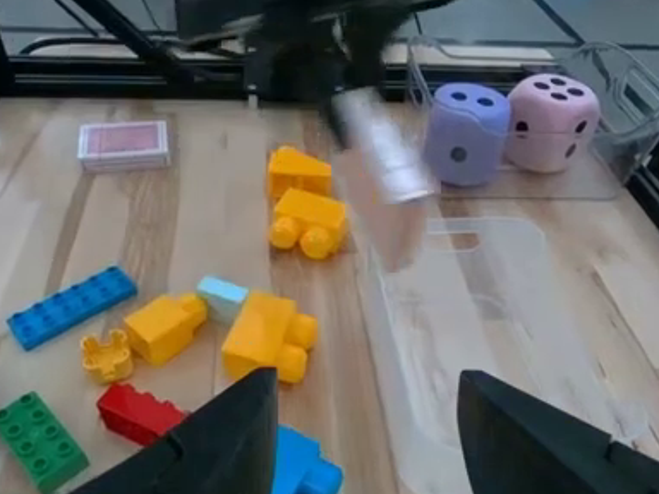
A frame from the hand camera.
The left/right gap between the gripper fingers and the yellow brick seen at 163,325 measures 12.4 cm to the left.
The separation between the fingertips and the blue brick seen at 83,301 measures 39.2 cm.
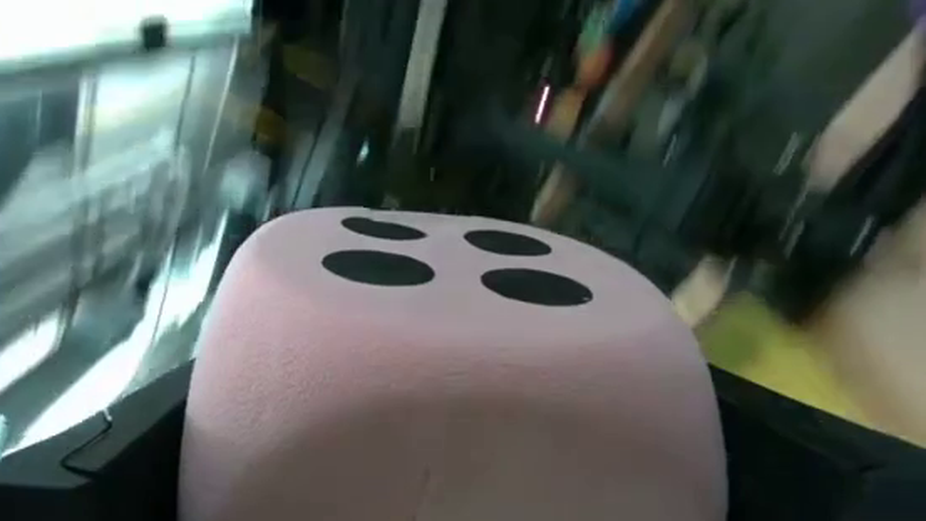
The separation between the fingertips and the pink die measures 5.0 cm.
